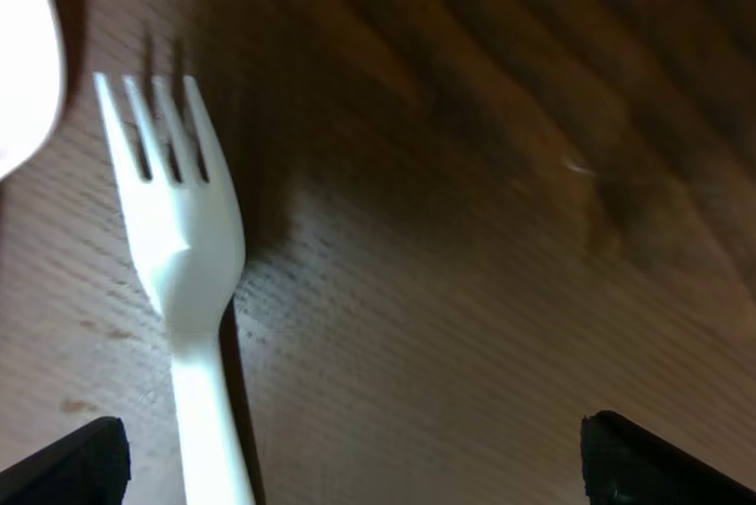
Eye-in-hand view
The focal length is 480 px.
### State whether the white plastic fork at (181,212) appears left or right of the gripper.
left

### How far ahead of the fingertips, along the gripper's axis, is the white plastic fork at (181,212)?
28 millimeters

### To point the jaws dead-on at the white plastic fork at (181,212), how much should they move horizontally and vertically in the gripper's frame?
left: 40 millimeters / up: 37 millimeters

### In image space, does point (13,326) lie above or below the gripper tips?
above

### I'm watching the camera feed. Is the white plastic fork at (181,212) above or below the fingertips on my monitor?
above

